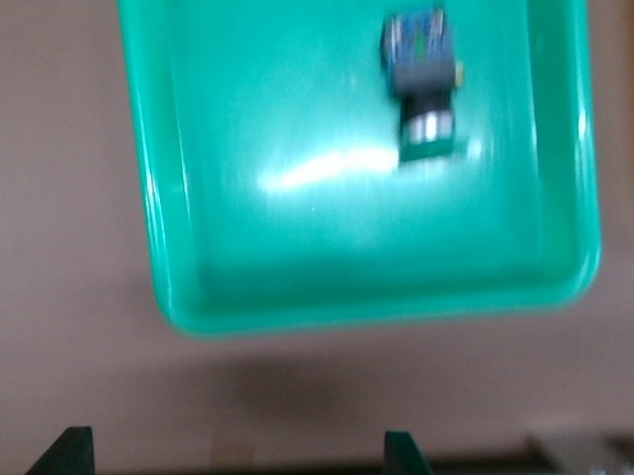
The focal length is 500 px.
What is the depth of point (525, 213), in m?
0.289
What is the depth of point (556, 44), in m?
0.267
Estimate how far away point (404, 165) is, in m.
0.297
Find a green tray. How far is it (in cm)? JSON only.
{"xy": [375, 306], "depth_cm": 28.5}
